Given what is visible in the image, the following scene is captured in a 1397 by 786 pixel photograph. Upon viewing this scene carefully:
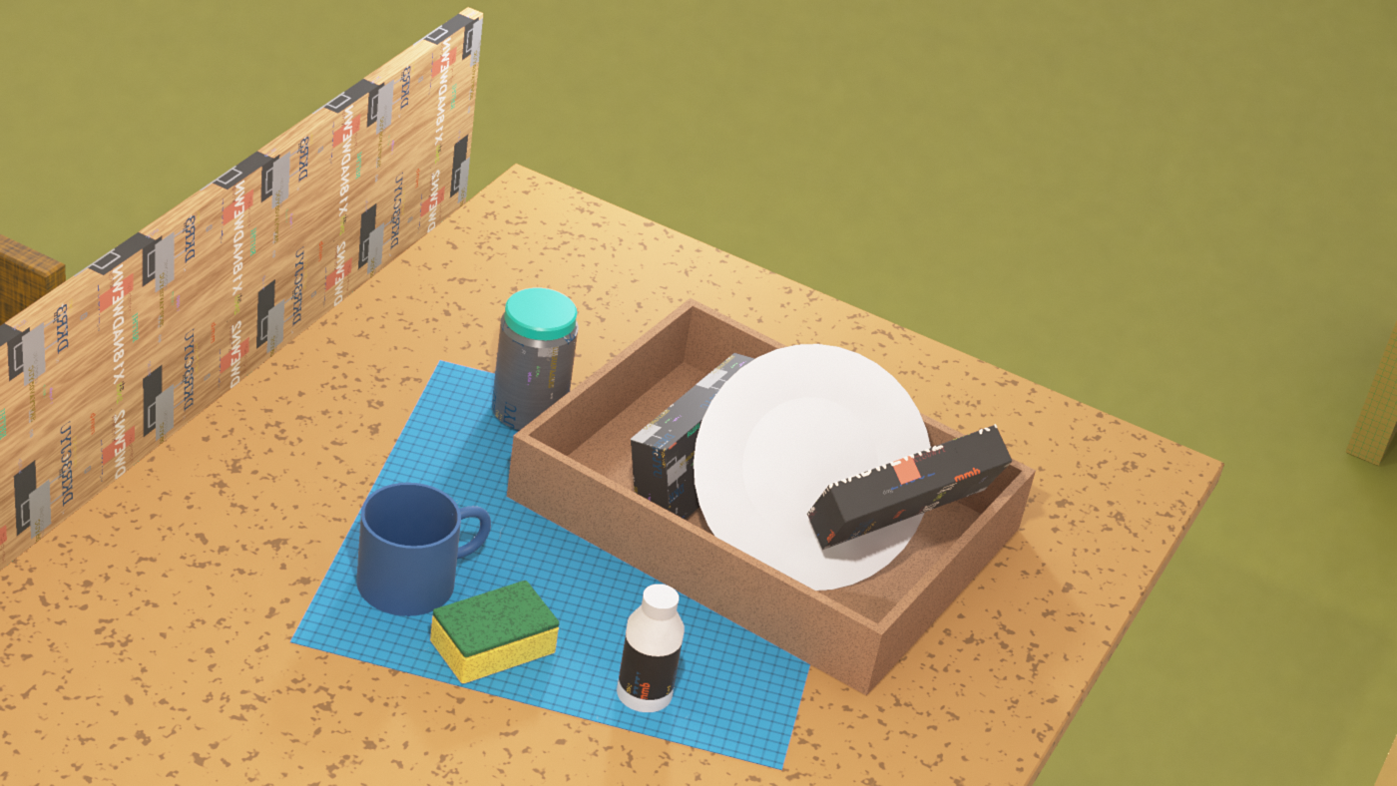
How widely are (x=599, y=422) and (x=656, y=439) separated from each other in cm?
15.4

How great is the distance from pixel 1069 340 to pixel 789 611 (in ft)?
7.01

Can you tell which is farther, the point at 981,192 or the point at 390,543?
the point at 981,192

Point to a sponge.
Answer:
(494, 631)

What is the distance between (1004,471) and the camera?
7.594ft

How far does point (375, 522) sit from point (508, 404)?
0.23m

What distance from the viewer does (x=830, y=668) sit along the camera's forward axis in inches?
84.59

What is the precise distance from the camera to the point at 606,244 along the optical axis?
2.64 m

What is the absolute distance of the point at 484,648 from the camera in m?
2.07

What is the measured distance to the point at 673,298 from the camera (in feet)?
8.46

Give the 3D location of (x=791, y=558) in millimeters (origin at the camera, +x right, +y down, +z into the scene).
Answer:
(87, 153, 2238)

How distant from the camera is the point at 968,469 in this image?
2.17 metres

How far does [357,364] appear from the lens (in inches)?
95.05

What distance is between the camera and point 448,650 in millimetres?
2087

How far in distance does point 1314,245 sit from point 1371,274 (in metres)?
0.12

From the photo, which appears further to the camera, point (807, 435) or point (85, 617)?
point (807, 435)

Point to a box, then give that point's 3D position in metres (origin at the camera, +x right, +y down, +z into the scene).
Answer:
[908,487], at (0.188, 0.084, 2.157)

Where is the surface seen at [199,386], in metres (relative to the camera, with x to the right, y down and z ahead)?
(-0.505, -0.007, 2.439)

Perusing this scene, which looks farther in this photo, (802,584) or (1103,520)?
(1103,520)
